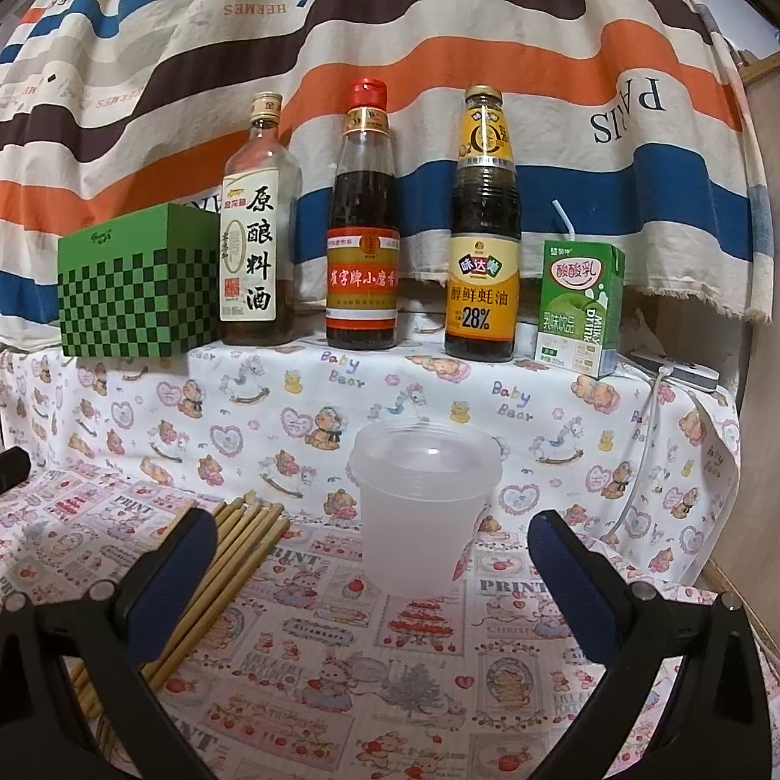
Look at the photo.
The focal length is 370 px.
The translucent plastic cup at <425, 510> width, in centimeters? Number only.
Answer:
7.8
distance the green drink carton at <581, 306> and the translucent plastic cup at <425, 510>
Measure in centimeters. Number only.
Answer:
20.1
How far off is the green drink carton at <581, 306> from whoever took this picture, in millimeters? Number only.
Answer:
251
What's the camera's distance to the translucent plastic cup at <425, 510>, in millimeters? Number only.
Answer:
194
